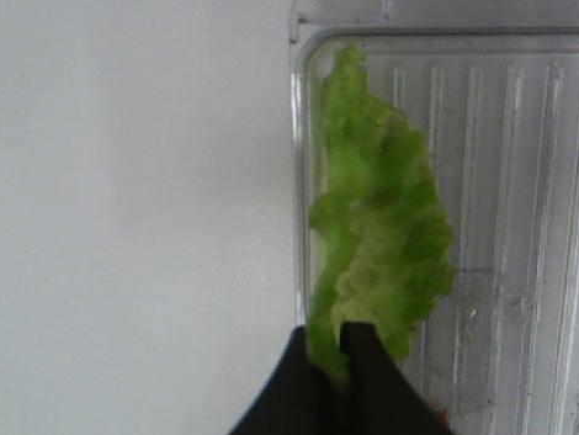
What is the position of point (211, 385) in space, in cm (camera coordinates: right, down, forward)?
(-2.6, 5.6, 20.6)

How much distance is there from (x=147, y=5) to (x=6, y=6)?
3.9 cm

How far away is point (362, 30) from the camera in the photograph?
171mm

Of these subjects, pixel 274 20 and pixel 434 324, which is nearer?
pixel 274 20

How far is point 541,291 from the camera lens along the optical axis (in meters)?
0.19

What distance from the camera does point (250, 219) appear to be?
18.9cm

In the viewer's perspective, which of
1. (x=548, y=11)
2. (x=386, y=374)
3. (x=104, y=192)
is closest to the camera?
(x=386, y=374)

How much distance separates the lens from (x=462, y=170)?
181mm

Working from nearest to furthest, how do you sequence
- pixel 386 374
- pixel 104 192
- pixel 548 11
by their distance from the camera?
pixel 386 374, pixel 548 11, pixel 104 192

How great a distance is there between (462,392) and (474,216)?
61 mm

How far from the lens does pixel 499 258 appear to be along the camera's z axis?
0.19 m

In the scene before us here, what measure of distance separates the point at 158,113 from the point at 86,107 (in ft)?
0.07

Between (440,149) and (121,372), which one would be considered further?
(121,372)

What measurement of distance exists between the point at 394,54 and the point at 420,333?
0.290ft

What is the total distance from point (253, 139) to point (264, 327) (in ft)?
0.20

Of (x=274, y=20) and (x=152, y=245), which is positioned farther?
(x=152, y=245)

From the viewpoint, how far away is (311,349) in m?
0.10

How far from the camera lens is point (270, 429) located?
0.08 meters

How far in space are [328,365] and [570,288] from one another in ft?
0.39

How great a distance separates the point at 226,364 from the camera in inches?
8.01

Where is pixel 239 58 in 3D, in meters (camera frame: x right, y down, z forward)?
(-0.014, -0.046, 0.176)

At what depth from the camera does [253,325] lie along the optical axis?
0.20 meters

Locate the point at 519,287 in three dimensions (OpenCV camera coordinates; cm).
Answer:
(7.3, 2.2, 19.0)
